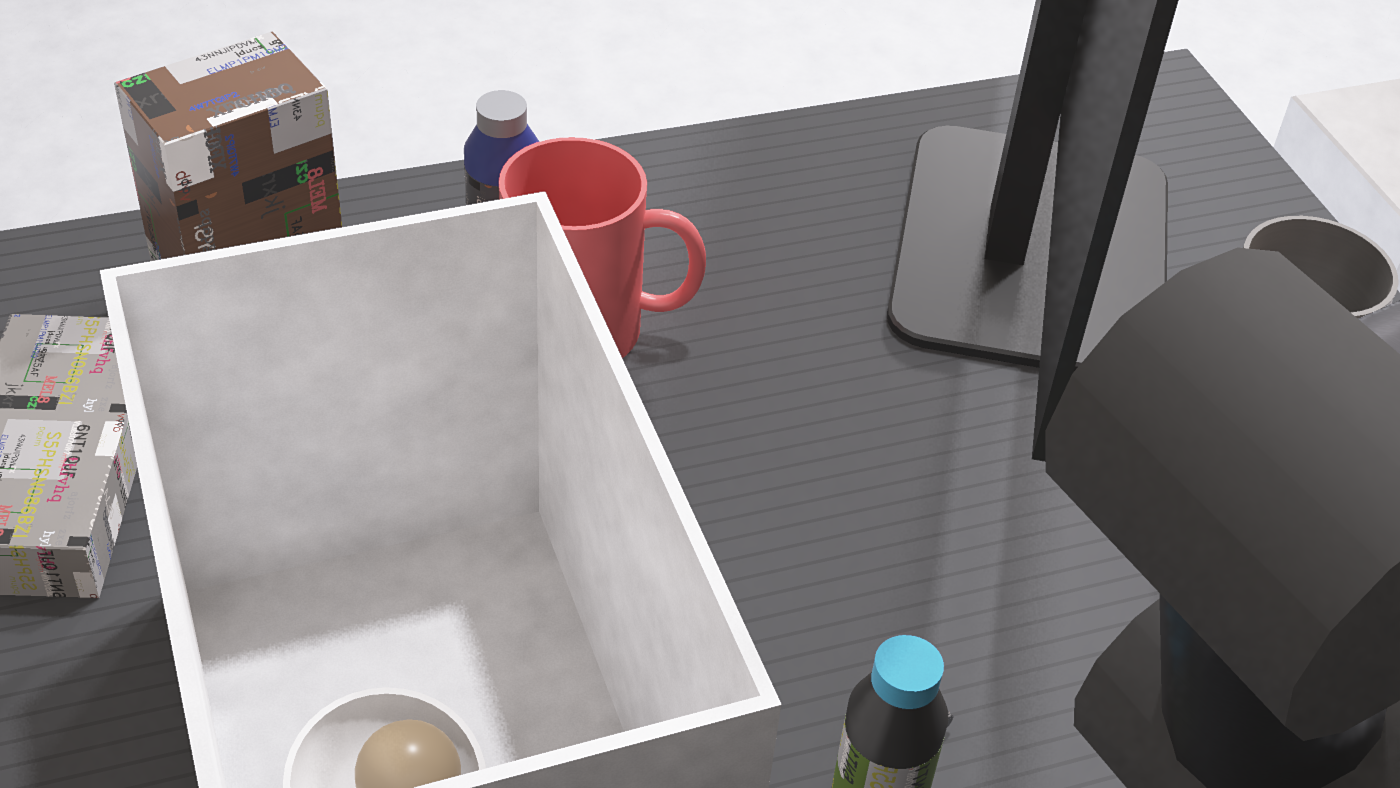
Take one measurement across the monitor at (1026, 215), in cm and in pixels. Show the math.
Physical size ≈ 16.9 cm
Edges: (908, 195), (1166, 240)
Size in the image = √((1166 − 908)² + (240 − 195)²) = 262 px
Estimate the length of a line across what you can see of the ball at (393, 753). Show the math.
Physical size ≈ 4.2 cm
Edges: (359, 753), (457, 753)
Size in the image = 457 − 359 = 98 px
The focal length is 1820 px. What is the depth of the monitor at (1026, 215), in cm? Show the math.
Distance = focal length × physical size / size in the image = 1820 × 16.9 / 262 = 117.4 cm
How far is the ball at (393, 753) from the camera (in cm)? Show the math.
Distance = focal length × physical size / size in the image = 1820 × 4.2 / 98 = 78.0 cm
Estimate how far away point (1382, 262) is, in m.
1.05
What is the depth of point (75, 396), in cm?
98.3
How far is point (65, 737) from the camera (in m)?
0.88
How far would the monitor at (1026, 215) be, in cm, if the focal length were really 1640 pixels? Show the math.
Distance = focal length × physical size / size in the image = 1640 × 16.9 / 262 = 105.8 cm
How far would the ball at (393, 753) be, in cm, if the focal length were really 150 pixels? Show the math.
Distance = focal length × physical size / size in the image = 150 × 4.2 / 98 = 6.4 cm
